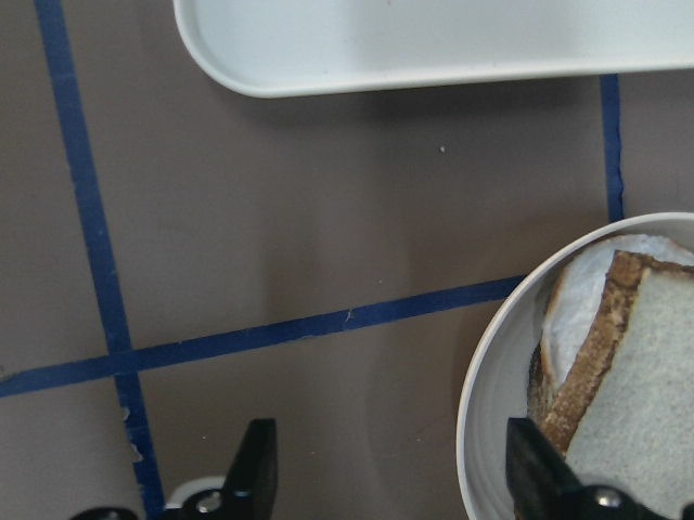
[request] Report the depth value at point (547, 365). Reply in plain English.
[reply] I'd estimate 9.0 inches.
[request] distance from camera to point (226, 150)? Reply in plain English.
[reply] That's 8.4 inches.
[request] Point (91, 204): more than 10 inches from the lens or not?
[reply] No.
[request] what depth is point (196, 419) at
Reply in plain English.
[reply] Around 8.9 inches.
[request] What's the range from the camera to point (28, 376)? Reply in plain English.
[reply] Estimated at 8.3 inches.
